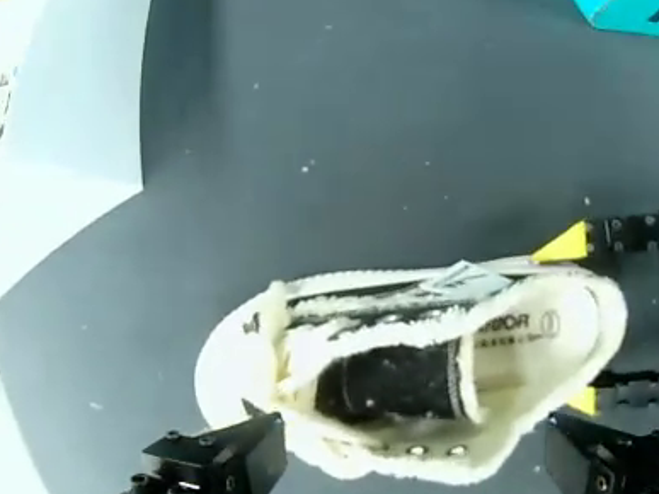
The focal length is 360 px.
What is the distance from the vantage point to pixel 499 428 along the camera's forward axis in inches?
5.32

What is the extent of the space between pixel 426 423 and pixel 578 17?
328 mm

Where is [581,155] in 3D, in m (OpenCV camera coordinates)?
(0.170, -0.071, 0.203)

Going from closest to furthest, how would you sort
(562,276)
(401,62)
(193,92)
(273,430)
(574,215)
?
(273,430) → (562,276) → (574,215) → (401,62) → (193,92)

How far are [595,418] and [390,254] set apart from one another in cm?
19.7

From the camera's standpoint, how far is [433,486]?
211 millimetres

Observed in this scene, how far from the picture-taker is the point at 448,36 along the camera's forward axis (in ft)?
0.739

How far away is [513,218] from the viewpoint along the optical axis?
21.1 centimetres

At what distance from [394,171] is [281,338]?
129 millimetres

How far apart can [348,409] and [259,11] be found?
30.4cm

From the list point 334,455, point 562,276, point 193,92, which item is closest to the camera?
point 334,455

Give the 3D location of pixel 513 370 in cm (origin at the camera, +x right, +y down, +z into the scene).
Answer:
(10.5, 7.1, 17.9)

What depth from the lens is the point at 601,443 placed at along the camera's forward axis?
0.059m

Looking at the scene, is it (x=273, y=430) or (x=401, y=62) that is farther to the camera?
(x=401, y=62)

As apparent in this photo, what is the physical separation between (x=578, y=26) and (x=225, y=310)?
14.01 inches

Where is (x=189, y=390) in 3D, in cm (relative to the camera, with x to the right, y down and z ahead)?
(-11.4, 10.5, 25.1)

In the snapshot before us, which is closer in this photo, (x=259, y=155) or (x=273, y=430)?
(x=273, y=430)

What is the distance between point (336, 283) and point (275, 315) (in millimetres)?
51

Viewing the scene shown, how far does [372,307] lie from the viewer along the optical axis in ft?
0.540

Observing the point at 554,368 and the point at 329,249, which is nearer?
the point at 554,368

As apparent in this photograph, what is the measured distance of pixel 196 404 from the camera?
249mm

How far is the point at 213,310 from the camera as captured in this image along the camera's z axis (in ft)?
0.813

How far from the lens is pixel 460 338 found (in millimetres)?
144
